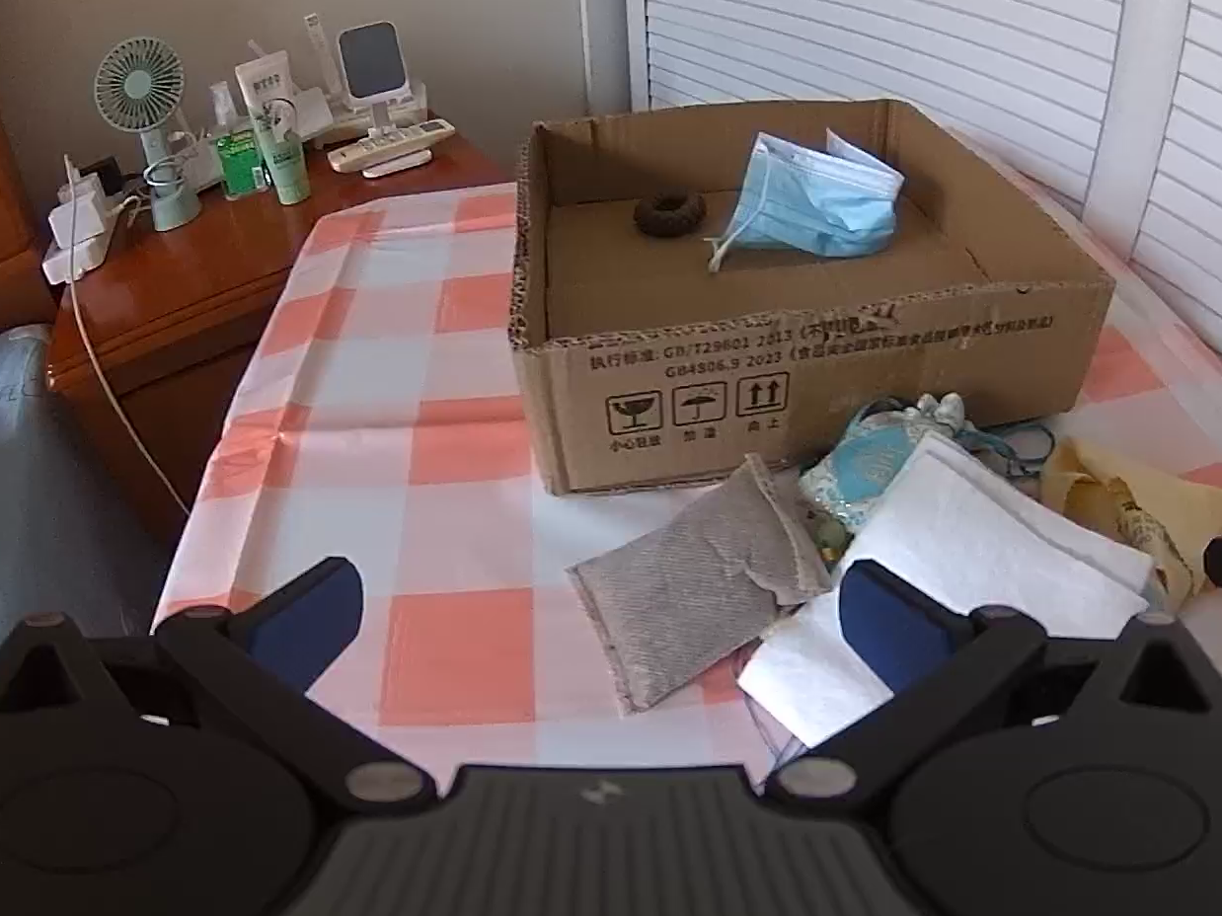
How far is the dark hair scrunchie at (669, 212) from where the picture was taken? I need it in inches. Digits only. 16.9
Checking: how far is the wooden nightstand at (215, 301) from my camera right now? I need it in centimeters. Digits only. 57.0
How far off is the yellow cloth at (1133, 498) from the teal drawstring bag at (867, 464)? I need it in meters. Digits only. 0.118
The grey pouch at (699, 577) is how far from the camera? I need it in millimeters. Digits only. 240
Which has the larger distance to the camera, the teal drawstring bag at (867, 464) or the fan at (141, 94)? fan
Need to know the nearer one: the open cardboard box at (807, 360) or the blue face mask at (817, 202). open cardboard box
